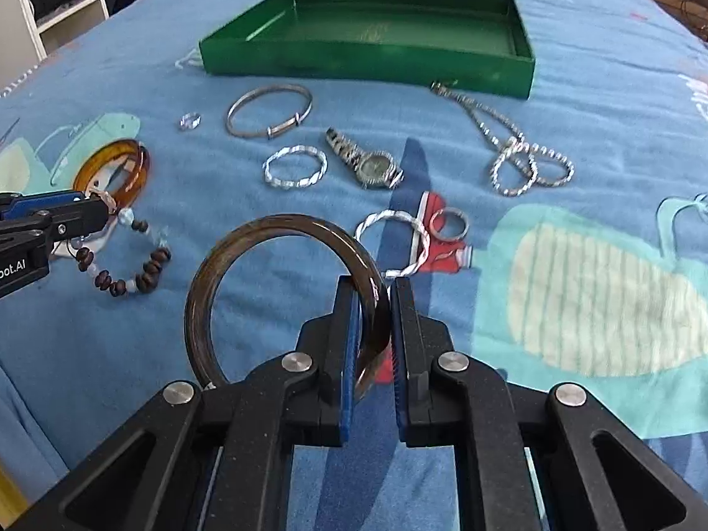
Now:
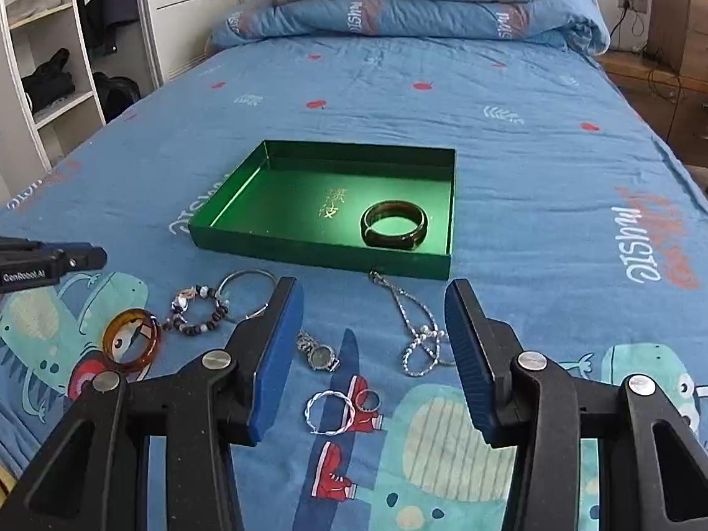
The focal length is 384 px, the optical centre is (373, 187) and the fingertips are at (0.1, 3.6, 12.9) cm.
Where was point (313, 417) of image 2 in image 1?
[366, 249]
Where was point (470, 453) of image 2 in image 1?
[600, 305]
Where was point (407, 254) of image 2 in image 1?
[481, 60]
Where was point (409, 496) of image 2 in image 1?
[525, 373]
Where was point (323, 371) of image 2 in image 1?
[379, 187]
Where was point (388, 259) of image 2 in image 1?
[455, 69]
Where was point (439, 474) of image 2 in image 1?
[563, 337]
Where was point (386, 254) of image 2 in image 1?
[454, 59]
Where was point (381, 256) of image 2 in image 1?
[446, 63]
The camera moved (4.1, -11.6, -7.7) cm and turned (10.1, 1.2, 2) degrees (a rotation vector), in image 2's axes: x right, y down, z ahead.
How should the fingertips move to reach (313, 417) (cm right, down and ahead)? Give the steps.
Same point in image 1: (366, 249)
Lens distortion: too large to triangulate
Depth ~ 26.0 cm
Right of the camera ~ -4.8 cm
Down from the camera ~ 18.1 cm
Offset = (right, down, depth) - fingertips = (-4.8, 18.1, 26.0) - (0.1, 3.6, 12.9) = (-4.9, 14.5, 13.1) cm
Between the fingers? no
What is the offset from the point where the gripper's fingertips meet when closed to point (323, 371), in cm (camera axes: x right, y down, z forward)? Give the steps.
Same point in image 1: (379, 187)
Lens distortion: too large to triangulate
Depth ~ 29.4 cm
Right of the camera ~ -4.2 cm
Down from the camera ~ 15.4 cm
Offset = (right, down, depth) - fingertips = (-4.2, 15.4, 29.4) - (0.1, 3.6, 12.9) = (-4.3, 11.8, 16.5) cm
Between the fingers? no
